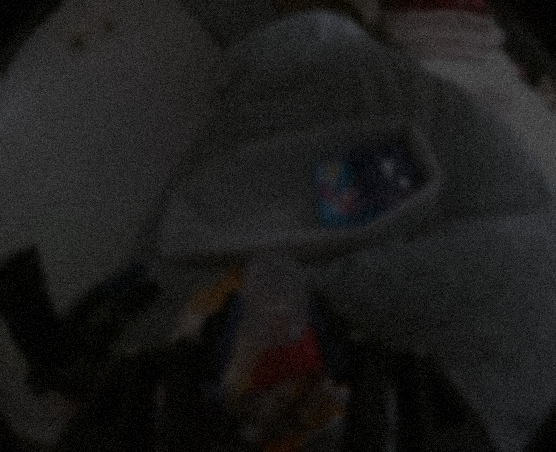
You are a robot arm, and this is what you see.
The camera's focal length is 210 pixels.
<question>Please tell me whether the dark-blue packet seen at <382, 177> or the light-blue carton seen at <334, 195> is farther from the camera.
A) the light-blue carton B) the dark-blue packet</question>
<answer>A</answer>
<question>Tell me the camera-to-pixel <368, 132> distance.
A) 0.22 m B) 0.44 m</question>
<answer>A</answer>
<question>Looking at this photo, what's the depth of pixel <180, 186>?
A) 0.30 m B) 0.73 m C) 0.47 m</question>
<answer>A</answer>
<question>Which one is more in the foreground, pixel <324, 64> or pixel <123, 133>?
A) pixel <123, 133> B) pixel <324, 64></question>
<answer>B</answer>
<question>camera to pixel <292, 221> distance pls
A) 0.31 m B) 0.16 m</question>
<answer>A</answer>
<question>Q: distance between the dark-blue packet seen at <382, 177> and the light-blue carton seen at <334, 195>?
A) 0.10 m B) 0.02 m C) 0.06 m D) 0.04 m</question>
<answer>C</answer>
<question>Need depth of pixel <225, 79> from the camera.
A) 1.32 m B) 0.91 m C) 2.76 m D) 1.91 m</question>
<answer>B</answer>
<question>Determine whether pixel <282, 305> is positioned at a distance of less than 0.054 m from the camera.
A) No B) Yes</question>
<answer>A</answer>
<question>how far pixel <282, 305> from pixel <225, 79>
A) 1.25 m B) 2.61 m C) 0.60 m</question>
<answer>A</answer>
